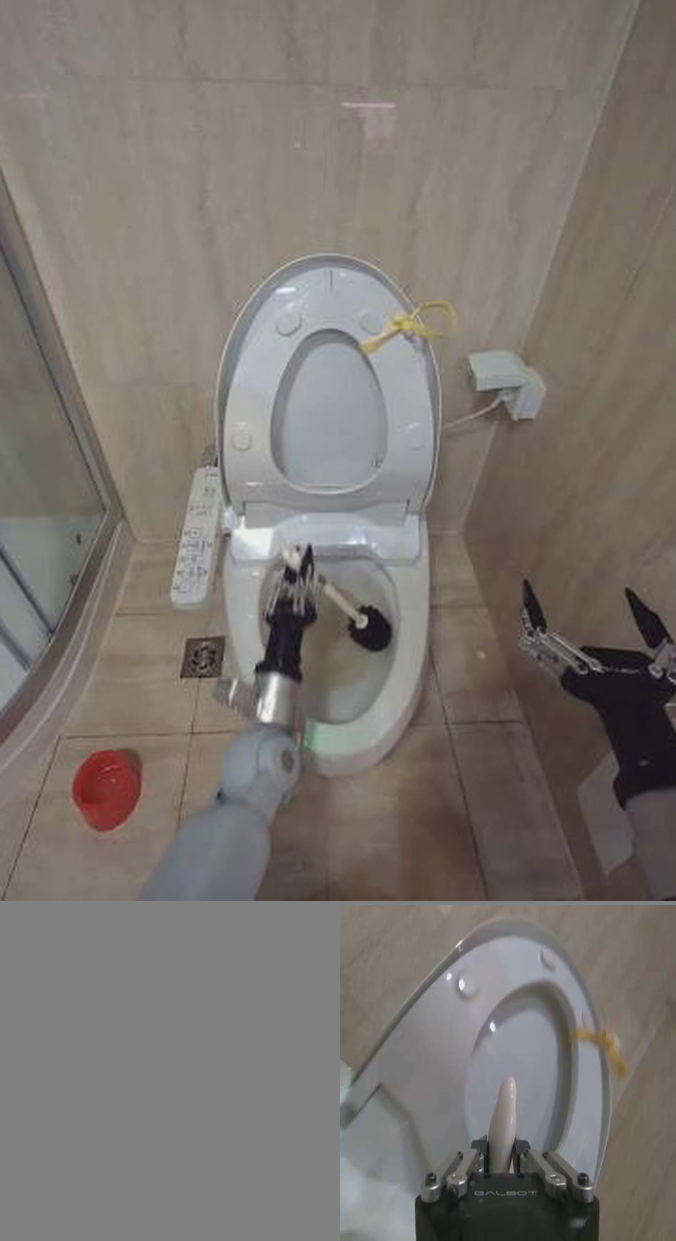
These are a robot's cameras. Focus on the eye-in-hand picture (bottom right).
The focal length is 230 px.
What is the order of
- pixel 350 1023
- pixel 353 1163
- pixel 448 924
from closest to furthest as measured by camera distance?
pixel 353 1163, pixel 350 1023, pixel 448 924

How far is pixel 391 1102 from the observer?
312 mm

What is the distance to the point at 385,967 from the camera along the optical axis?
574mm

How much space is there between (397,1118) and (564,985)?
38.7cm

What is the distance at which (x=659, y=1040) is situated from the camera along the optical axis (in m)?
0.977

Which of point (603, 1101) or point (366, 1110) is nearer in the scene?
point (366, 1110)

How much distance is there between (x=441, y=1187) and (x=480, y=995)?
27.2 centimetres

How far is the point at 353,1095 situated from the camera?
296 millimetres

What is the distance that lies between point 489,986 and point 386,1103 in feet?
0.673

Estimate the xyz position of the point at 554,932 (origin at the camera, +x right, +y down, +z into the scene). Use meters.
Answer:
(0.162, -0.373, 0.825)

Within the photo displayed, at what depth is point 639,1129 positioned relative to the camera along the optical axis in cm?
80.0

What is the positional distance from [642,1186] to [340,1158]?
74.0 centimetres

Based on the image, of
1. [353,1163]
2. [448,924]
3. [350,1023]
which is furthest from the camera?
[448,924]

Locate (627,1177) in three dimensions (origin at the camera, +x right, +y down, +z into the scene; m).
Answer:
(0.366, 0.242, 0.725)

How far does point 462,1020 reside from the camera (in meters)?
0.329

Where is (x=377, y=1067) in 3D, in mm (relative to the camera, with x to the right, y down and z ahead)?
(-178, -6, 296)

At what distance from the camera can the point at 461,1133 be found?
0.327 m

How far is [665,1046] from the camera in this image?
94.2cm

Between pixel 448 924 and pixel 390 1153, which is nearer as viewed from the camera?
pixel 390 1153

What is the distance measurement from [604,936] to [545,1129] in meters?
0.728

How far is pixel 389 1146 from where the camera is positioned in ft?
1.032

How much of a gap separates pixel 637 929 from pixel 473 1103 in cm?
96.9

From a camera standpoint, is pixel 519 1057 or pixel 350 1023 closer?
pixel 519 1057
